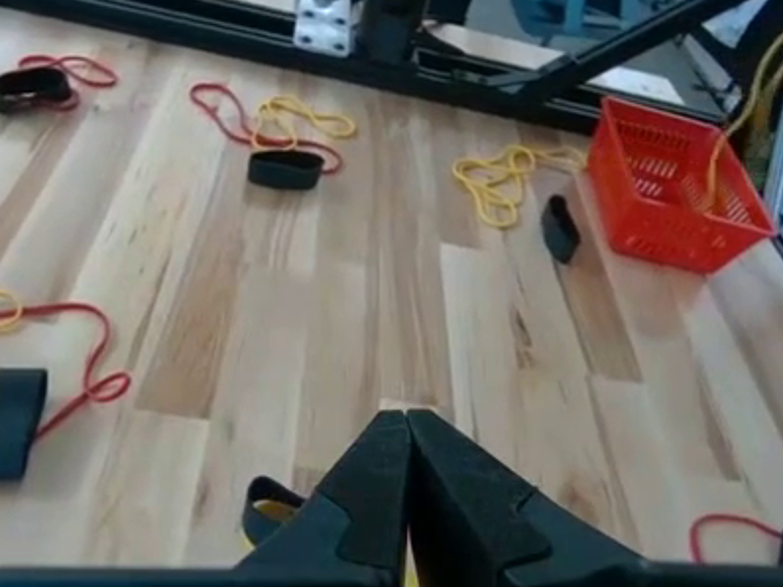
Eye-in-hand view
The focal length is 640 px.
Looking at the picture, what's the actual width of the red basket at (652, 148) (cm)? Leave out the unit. 13.7
